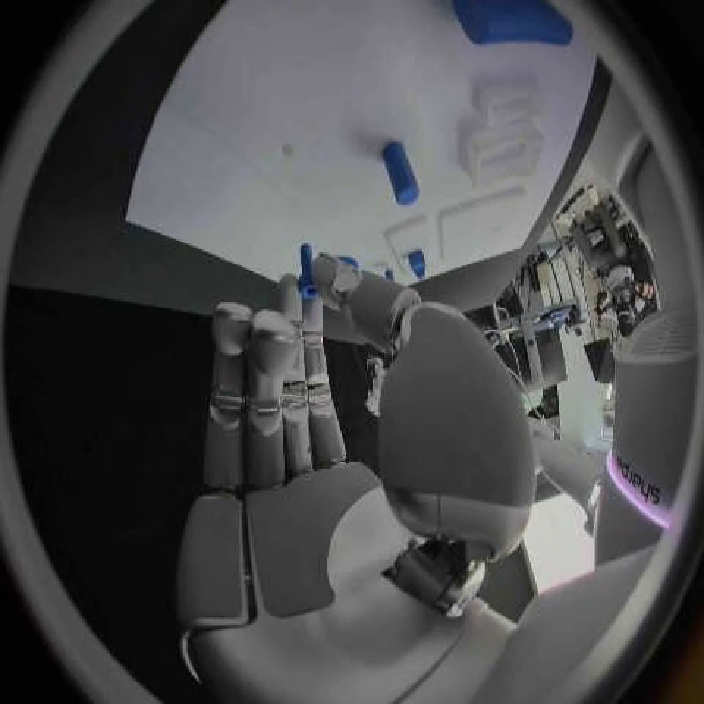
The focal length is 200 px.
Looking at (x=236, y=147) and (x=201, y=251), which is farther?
(x=201, y=251)

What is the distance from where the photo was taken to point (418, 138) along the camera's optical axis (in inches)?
4.36

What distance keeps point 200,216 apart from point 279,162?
0.09 meters

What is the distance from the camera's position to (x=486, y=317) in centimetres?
116.4

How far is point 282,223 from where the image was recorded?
174 mm

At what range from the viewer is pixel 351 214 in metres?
0.18

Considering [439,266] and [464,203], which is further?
[439,266]

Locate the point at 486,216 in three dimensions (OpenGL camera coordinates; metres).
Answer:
(0.171, 0.132, -0.185)

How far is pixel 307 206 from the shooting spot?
0.530 feet

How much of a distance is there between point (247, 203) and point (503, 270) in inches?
19.68

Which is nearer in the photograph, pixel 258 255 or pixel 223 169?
pixel 223 169

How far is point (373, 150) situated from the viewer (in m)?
0.12

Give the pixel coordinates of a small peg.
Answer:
(310, 272)

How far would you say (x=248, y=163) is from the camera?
107mm

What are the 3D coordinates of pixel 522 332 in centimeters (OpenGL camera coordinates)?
(111.7, 9.5, -95.3)

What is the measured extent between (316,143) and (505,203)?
21.5 centimetres

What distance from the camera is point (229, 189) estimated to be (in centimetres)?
12.2

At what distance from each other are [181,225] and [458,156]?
0.833 ft
